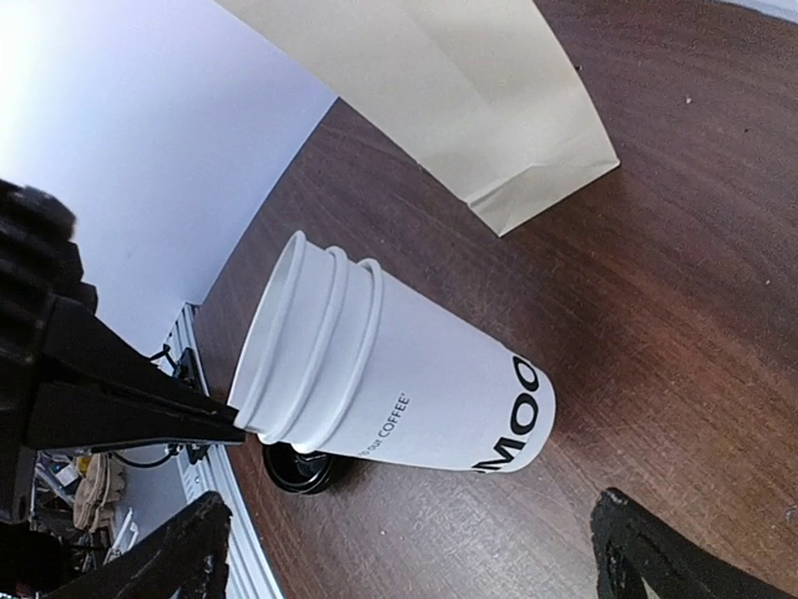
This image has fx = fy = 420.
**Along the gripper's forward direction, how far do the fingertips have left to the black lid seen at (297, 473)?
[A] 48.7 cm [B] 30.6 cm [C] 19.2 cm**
[C]

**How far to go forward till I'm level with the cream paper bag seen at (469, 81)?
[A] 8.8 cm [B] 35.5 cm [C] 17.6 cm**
[C]

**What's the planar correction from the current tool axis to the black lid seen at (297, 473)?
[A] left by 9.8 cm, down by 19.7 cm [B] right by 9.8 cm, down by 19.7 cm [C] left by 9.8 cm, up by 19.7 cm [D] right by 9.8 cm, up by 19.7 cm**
[A]

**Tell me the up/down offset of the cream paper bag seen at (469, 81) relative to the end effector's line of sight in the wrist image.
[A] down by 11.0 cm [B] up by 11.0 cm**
[B]

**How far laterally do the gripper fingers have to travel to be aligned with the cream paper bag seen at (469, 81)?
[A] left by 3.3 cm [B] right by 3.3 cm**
[B]

